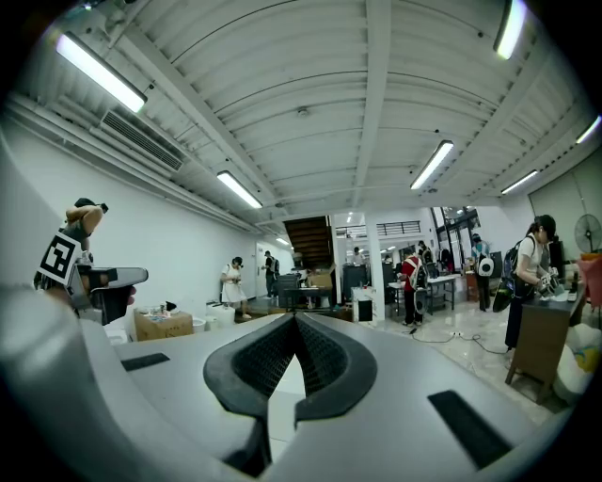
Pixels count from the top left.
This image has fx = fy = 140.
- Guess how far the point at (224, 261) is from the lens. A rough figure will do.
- 332 centimeters
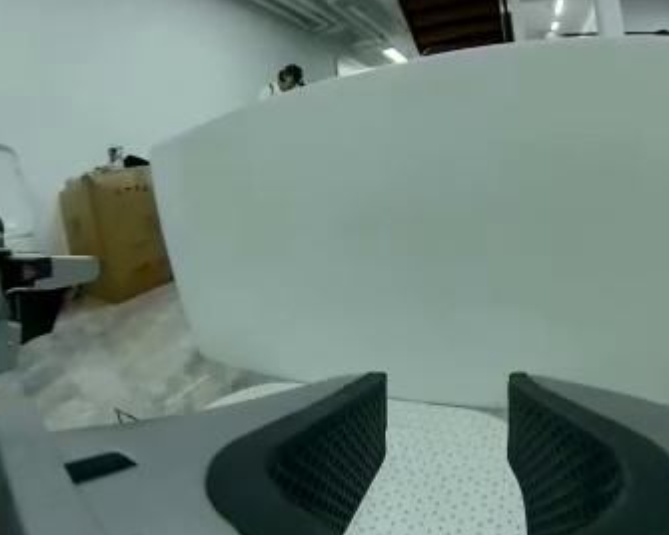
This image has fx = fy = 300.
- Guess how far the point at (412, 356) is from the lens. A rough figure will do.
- 49 centimeters
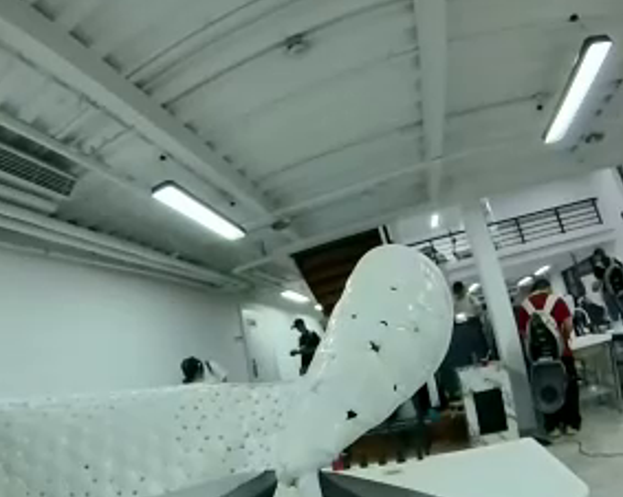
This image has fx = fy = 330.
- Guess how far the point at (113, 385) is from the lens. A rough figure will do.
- 263 centimeters
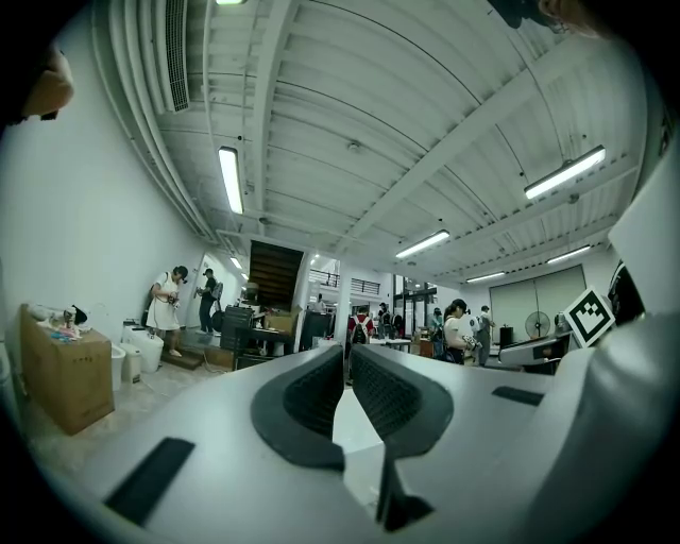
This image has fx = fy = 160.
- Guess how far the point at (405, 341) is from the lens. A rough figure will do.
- 369 centimeters
